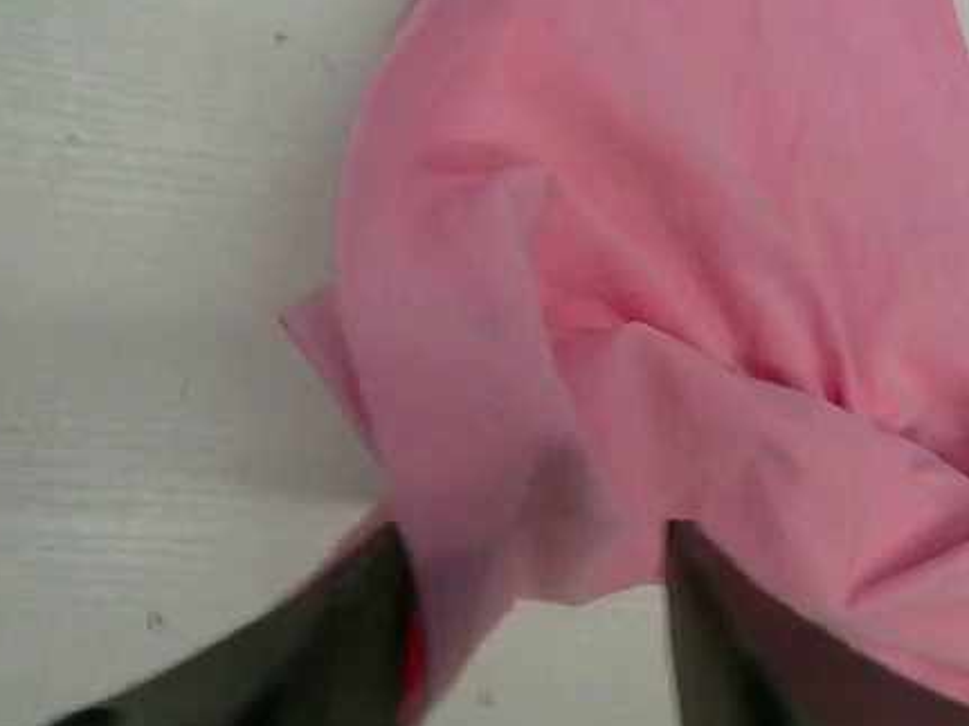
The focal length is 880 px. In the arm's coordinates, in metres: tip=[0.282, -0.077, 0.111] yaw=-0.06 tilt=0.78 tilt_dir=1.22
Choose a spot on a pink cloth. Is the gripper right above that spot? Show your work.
Pink cloth: at (756, 243)
Going straight down, the gripper lands at: (474, 455)
Offset right in the image ≈ 0.086 m
Offset up in the image ≈ 0.054 m
Image right, in the arm's axes = (cos(yaw), sin(yaw)) = (cos(-0.06), sin(-0.06)) = (0.998, -0.060)
Image up, in the arm's axes = (-sin(yaw), cos(yaw)) = (0.060, 0.998)
Move = offset right × image right + offset up × image up = 0.086 × (0.998, -0.060) + 0.054 × (0.060, 0.998) = (0.089, 0.049) m
Target = tip + move = (0.282, -0.077) + (0.089, 0.049) = (0.371, -0.028) m
Distance to move = √(0.089² + 0.049²) = 0.102 m
Lined up (within 0.02 m)? 0.102 ≥ 0.02, so no
